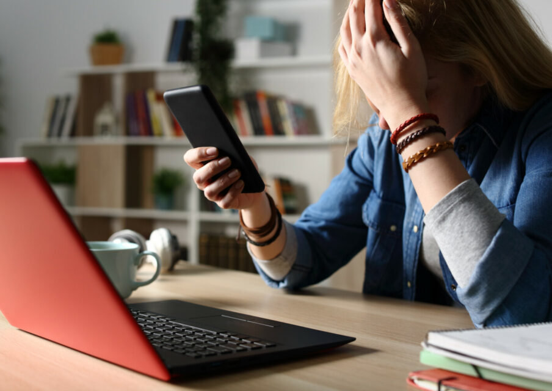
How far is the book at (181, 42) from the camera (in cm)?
338.3
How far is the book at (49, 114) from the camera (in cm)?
384.8
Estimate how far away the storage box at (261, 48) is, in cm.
320.9
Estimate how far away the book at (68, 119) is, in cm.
381.8
